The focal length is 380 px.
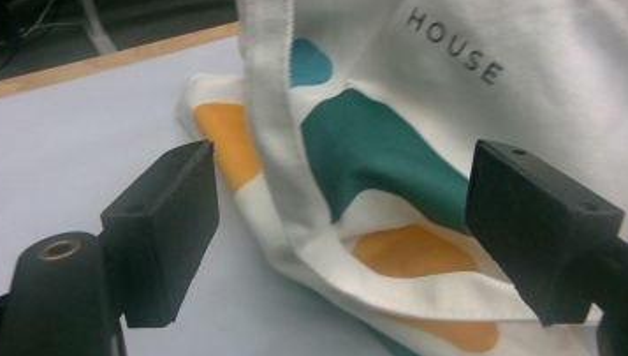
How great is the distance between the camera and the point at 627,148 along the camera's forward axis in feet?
0.57

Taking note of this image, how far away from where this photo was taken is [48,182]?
0.29m

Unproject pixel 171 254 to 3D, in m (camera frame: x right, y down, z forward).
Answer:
(-0.029, 0.016, 0.078)

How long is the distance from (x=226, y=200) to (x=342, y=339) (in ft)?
0.44

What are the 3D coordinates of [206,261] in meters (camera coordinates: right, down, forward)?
(-0.072, 0.056, 0.259)

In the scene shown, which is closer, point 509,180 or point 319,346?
point 509,180

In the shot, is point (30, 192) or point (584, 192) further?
point (30, 192)

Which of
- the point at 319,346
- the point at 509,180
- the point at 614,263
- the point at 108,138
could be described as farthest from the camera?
the point at 108,138

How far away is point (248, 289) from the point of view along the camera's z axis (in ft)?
0.81

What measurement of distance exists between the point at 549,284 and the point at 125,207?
0.09 m

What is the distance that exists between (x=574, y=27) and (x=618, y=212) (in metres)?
0.13

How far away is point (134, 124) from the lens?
0.34m

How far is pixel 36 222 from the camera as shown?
0.866ft

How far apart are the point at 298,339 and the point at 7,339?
196 millimetres

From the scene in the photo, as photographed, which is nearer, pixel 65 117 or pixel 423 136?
pixel 423 136

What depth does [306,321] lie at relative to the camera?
0.24 metres

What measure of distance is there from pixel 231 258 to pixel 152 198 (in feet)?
0.64

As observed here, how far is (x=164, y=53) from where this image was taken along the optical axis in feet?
1.41

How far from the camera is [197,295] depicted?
0.24m

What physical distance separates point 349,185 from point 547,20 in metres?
0.12

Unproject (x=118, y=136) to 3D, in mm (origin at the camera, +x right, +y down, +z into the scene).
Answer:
(-168, -36, 329)

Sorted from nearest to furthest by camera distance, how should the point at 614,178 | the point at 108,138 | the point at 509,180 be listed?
the point at 509,180 → the point at 614,178 → the point at 108,138

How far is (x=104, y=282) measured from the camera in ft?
0.20
